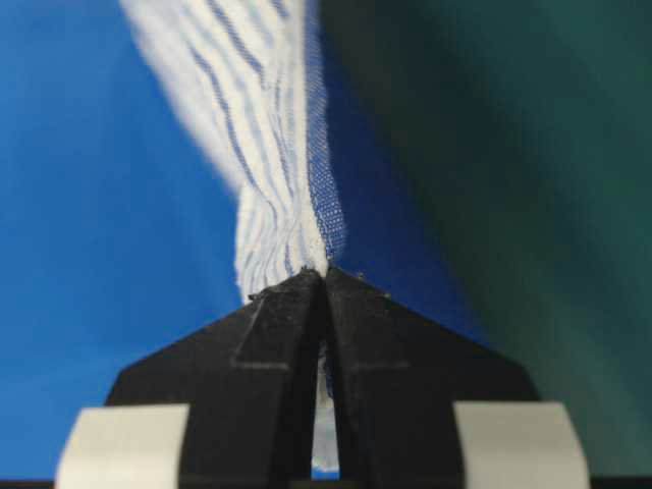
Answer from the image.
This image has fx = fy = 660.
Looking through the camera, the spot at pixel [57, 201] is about 270mm away.
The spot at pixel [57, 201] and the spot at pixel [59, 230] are 12mm apart.
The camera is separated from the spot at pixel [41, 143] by 267mm.
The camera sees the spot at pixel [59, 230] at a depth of 272mm.
